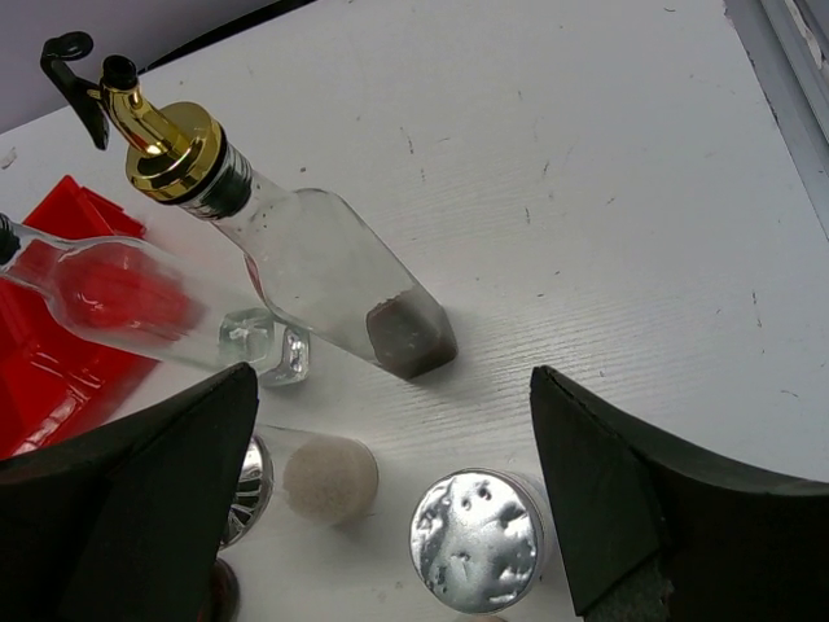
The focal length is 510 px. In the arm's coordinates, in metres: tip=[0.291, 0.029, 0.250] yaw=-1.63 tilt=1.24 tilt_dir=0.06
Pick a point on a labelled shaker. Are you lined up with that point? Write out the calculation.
Labelled shaker: at (482, 543)
Going straight down, the gripper lands at: (517, 445)
Gap right in the image ≈ 0.005 m (measured in the arm's xy plane; from this camera angle, the point appears left of the landing spot)
Gap up in the image ≈ -0.053 m
Image right, in the arm's axes = (cos(yaw), sin(yaw)) = (cos(-1.63), sin(-1.63)) = (-0.059, -0.998)
Image up, in the arm's axes = (-sin(yaw), cos(yaw)) = (0.998, -0.059)
Move = gap right × image right + gap up × image up = 0.005 × (-0.059, -0.998) + (-0.053) × (0.998, -0.059) = (-0.053, -0.002) m
New position = tip + move = (0.291, 0.029) + (-0.053, -0.002) = (0.238, 0.027) m
Distance to move = √((-0.053)² + (-0.002)²) = 0.053 m
Lined up (within 0.02 m)? 0.053 ≥ 0.02, so no
